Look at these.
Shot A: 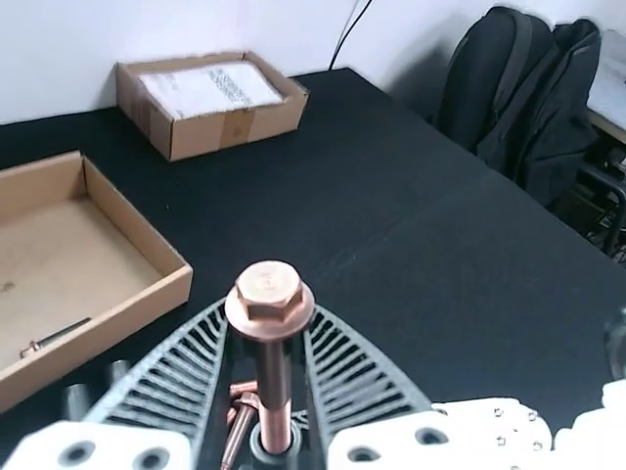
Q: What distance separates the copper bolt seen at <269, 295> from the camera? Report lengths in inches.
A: ~4.2 inches
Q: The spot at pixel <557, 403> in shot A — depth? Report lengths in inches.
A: ~16.4 inches
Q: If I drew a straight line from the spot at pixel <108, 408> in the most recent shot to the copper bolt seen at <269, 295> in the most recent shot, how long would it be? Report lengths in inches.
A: ~1.6 inches
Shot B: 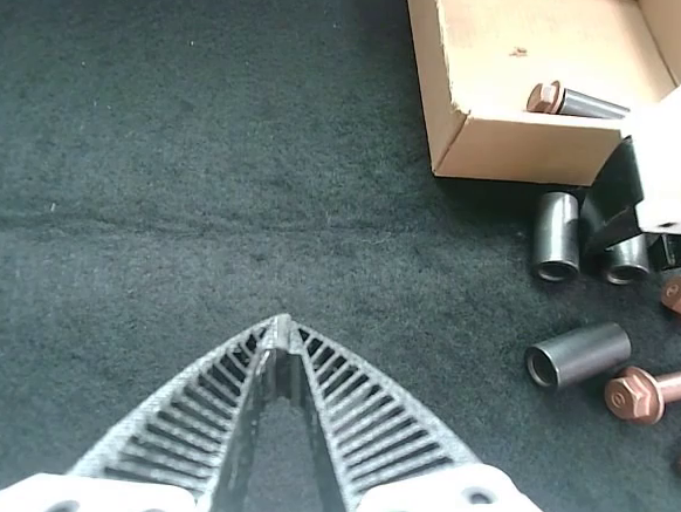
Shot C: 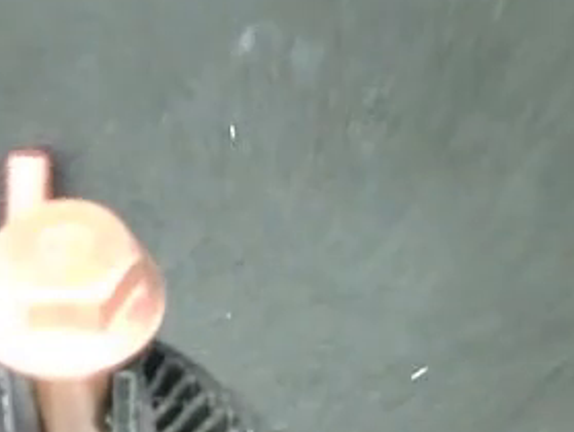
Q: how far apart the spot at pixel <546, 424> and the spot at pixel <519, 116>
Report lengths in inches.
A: ~3.0 inches
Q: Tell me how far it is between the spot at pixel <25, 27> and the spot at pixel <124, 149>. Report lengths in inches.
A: ~1.3 inches
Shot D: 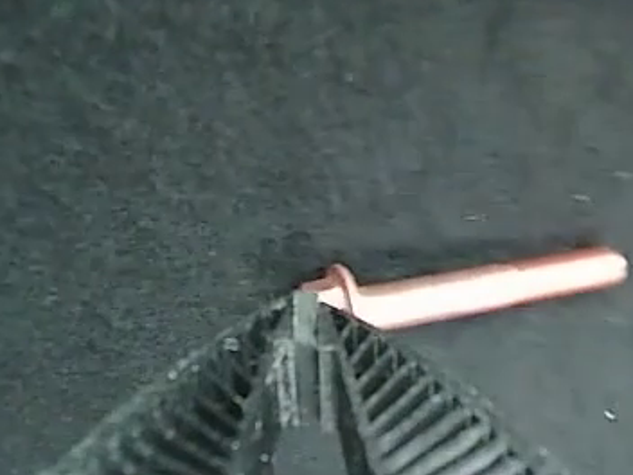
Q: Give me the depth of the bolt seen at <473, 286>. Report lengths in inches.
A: ~6.2 inches
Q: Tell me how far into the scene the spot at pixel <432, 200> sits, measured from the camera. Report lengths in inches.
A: ~6.2 inches
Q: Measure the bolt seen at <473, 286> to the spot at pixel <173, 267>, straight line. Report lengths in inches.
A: ~2.3 inches
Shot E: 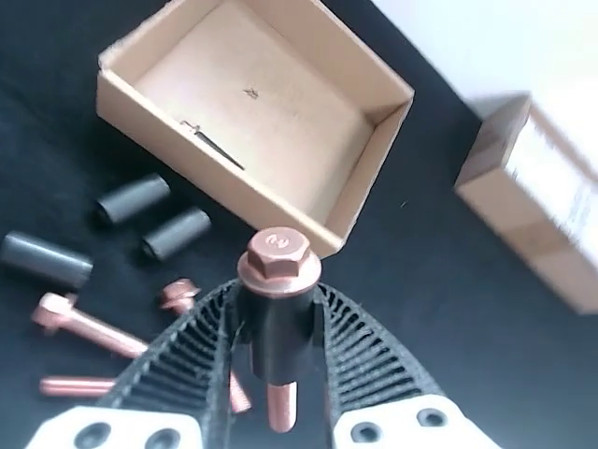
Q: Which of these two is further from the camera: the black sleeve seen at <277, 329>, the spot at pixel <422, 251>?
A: the spot at pixel <422, 251>
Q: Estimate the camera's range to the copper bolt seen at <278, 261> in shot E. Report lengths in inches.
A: ~4.4 inches
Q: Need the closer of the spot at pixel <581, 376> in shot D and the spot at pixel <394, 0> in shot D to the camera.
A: the spot at pixel <394, 0> in shot D
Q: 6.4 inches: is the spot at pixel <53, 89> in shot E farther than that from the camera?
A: yes
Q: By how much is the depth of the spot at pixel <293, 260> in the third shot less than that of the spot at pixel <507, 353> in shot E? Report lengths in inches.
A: 5.6 inches
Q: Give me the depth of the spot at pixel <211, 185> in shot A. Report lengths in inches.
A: ~17.9 inches
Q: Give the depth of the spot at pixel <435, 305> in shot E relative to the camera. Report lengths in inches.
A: ~13.2 inches
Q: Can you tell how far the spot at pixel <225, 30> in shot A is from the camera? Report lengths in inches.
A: ~22.0 inches
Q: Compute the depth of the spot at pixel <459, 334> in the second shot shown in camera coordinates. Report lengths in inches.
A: ~8.0 inches
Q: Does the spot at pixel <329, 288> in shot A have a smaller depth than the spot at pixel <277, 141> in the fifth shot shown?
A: no
